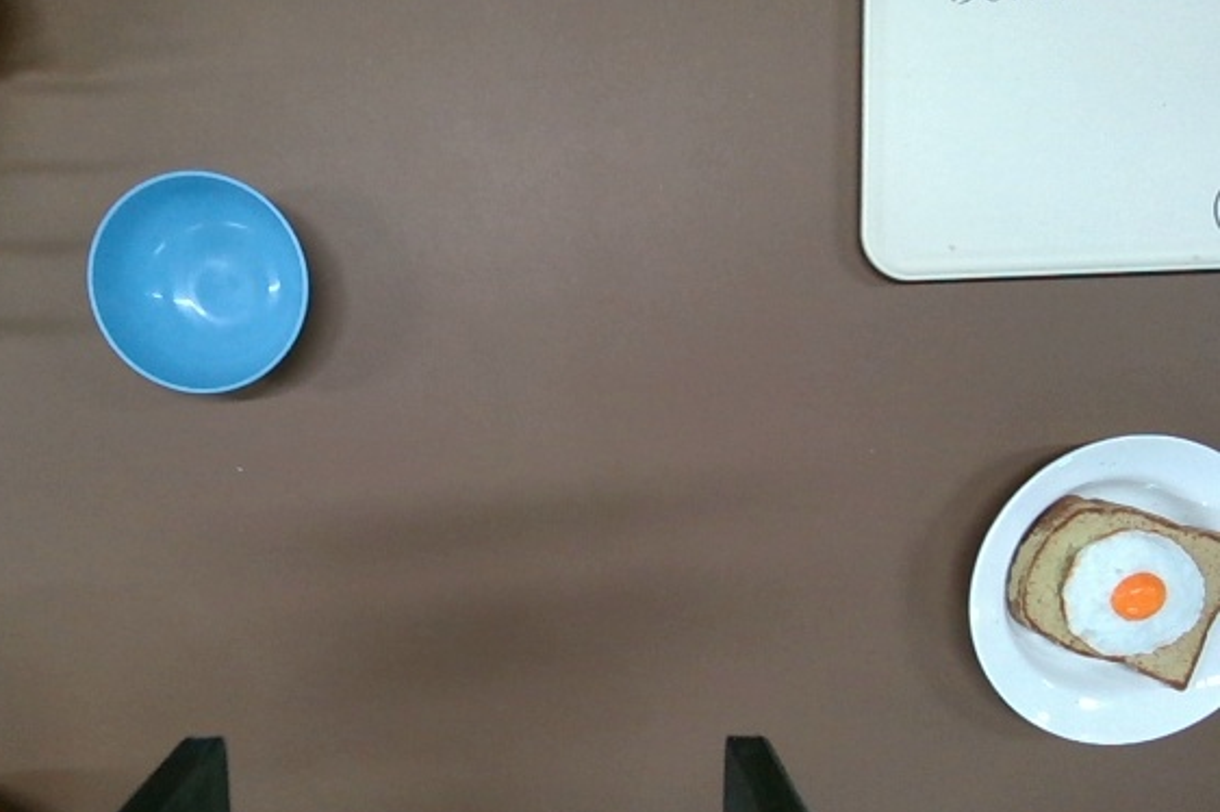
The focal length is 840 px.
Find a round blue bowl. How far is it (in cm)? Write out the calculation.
Location: (194, 270)
Endpoints: (198, 172), (198, 391)
Apparent size = 391 − 172 = 219 px
Physical size ≈ 13.5 cm
Distance = focal length × physical size / apparent size = 840 × 13.5 / 219 = 51.8 cm
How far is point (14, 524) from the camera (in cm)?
58.4
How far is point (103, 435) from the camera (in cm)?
57.6
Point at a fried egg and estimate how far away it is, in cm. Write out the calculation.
Location: (1136, 589)
Endpoints: (1107, 535), (1156, 649)
Apparent size = √((1156 − 1107)² + (649 − 535)²) = 124 px
Physical size ≈ 7.8 cm
Distance = focal length × physical size / apparent size = 840 × 7.8 / 124 = 52.8 cm
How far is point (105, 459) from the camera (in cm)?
57.9
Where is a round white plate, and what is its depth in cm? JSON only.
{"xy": [1086, 700], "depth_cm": 59.4}
